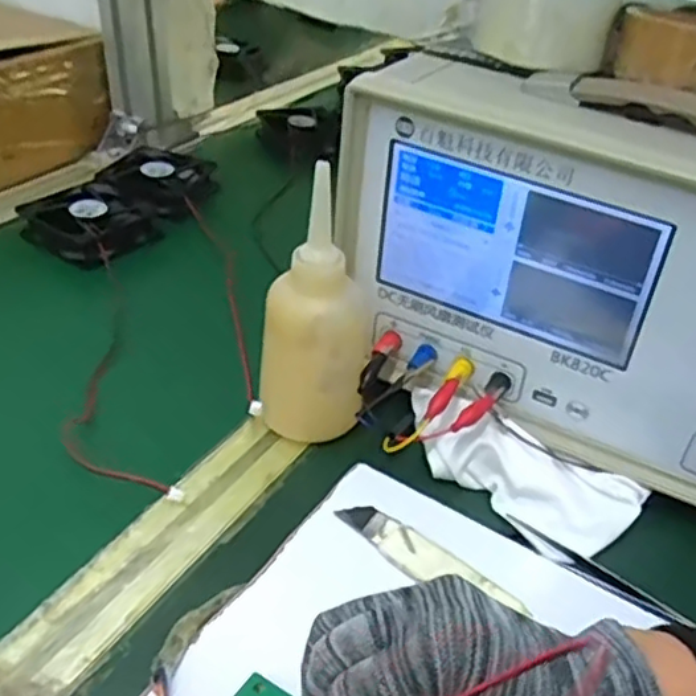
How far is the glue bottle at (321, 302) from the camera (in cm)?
44.6
